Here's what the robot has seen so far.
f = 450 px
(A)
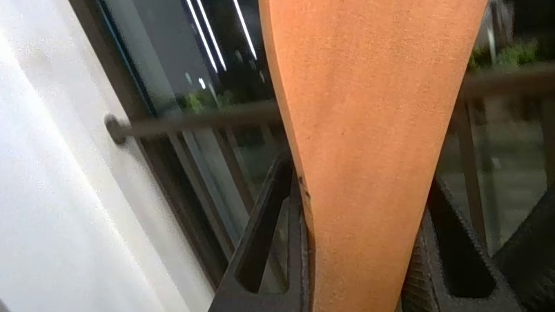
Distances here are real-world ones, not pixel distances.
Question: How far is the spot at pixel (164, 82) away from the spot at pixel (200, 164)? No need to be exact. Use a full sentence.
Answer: The Euclidean distance from the spot at pixel (164, 82) to the spot at pixel (200, 164) measures 0.22 m.

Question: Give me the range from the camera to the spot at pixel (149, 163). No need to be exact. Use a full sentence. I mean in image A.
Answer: The spot at pixel (149, 163) lies at roughly 1.19 m from the camera.

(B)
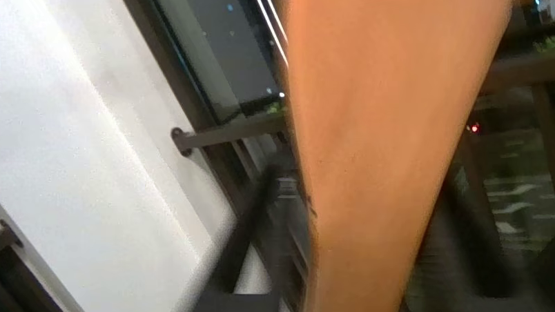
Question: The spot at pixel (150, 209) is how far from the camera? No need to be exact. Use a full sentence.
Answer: The spot at pixel (150, 209) sits 1.13 m from the camera.

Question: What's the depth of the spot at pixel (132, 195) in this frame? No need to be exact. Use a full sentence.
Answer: The spot at pixel (132, 195) sits 1.11 m from the camera.

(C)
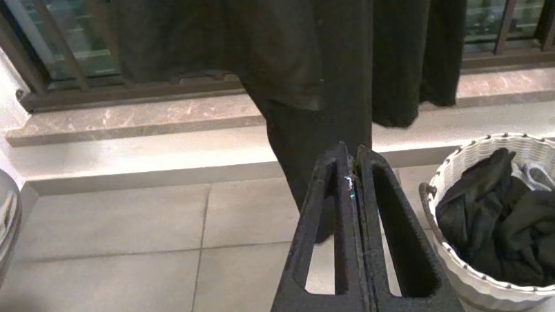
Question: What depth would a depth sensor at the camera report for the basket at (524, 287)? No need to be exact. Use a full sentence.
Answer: The basket at (524, 287) has a depth from the camera of 0.75 m.

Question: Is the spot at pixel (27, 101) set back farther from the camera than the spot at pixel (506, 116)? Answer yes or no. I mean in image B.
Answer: yes

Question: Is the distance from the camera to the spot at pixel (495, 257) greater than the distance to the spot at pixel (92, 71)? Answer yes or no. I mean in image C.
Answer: no

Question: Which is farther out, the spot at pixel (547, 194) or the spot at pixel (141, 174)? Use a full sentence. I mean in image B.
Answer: Ranking the spot at pixel (547, 194) and the spot at pixel (141, 174) by depth, the farther comes out as the spot at pixel (141, 174).

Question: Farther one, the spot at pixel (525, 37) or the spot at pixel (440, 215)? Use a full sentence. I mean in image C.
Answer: Comparing how far the spot at pixel (525, 37) and the spot at pixel (440, 215) are from the camera, the farther is the spot at pixel (525, 37).

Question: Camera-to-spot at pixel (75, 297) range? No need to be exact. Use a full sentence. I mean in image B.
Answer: Seen from the camera, the spot at pixel (75, 297) lies at a depth of 1.05 m.

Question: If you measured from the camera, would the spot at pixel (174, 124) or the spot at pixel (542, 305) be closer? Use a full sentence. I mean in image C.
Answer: Between the spot at pixel (174, 124) and the spot at pixel (542, 305), the one more in the foreground is the spot at pixel (542, 305).

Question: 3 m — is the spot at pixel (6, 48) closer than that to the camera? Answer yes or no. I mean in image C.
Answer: yes

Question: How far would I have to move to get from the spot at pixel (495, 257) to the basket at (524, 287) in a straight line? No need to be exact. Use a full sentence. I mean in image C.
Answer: The distance from the spot at pixel (495, 257) to the basket at (524, 287) is 0.09 m.

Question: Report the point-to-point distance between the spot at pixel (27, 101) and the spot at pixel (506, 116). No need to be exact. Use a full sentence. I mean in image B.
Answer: The distance from the spot at pixel (27, 101) to the spot at pixel (506, 116) is 0.93 m.

